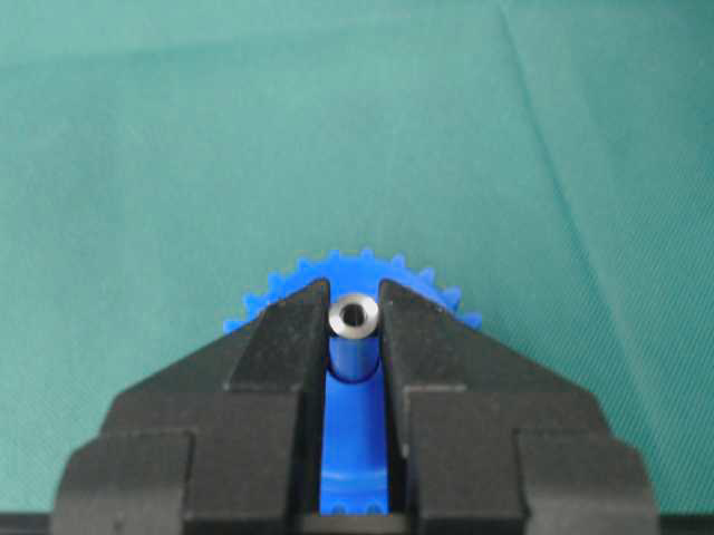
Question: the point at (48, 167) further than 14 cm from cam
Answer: yep

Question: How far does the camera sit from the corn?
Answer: I can't tell, because I don't see any corn.

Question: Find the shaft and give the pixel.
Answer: (355, 315)

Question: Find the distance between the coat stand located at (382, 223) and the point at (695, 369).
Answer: I don't see the coat stand anywhere in the frame.

